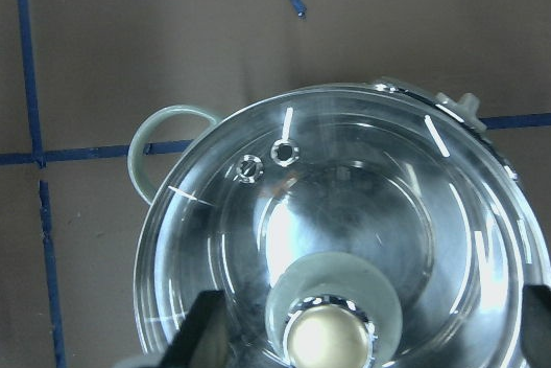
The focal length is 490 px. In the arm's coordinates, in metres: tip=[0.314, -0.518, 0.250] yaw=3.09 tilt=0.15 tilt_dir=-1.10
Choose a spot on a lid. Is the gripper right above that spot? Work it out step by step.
Lid: pixel (369, 174)
Spot straight below the gripper: (372, 204)
Error right in the picture ≈ -0.001 m
Error up in the picture ≈ 0.024 m
Picture right, in the arm's axes = (cos(yaw), sin(yaw)) = (cos(3.09), sin(3.09)) = (-0.999, 0.052)
Picture up, in the arm's axes = (-sin(yaw), cos(yaw)) = (-0.052, -0.999)
Move = error right · picture right + error up · picture up = -0.001 · (-0.999, 0.052) + 0.024 · (-0.052, -0.999) = (0.000, -0.024) m
Target = tip + move = (0.314, -0.518) + (0.000, -0.024) = (0.314, -0.542) m
Length of the move = √(0.000² + (-0.024)²) = 0.024 m
Lined up (within 0.02 m)? 0.024 ≥ 0.02, so no
